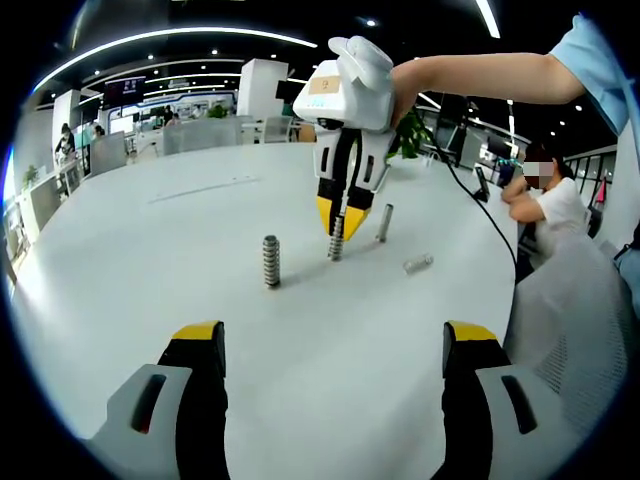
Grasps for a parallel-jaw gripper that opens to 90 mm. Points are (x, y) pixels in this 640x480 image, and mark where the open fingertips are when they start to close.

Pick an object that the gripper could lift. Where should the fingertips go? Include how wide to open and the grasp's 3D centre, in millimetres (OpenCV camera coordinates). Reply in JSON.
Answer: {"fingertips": [[410, 256], [426, 271]], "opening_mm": 34, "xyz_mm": [123, 41, 271]}

